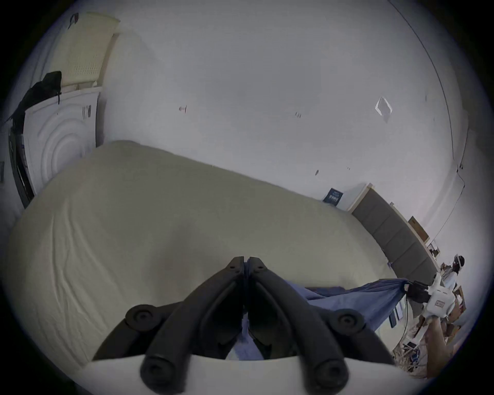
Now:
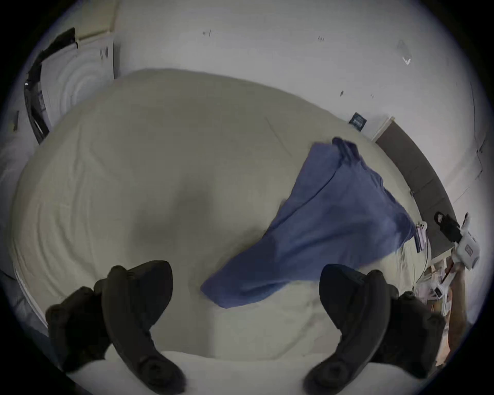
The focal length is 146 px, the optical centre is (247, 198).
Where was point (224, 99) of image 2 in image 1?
[180, 223]
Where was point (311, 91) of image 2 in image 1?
[284, 176]
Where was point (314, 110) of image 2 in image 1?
[284, 204]
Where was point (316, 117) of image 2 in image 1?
[283, 219]
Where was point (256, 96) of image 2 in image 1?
[219, 205]
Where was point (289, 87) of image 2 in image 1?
[262, 174]
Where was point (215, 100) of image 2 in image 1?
[171, 225]
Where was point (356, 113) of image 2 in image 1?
[331, 189]
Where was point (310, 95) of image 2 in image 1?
[283, 180]
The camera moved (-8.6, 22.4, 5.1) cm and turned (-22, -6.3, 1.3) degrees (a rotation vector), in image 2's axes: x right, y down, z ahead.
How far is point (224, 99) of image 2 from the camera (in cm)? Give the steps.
Match in image 1: (180, 223)
Lens distortion: too large to triangulate
Depth by eye ≈ 38.3 cm
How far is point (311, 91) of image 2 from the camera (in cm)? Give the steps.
Match in image 1: (284, 176)
Lens distortion: too large to triangulate
Depth by eye ≈ 76.1 cm
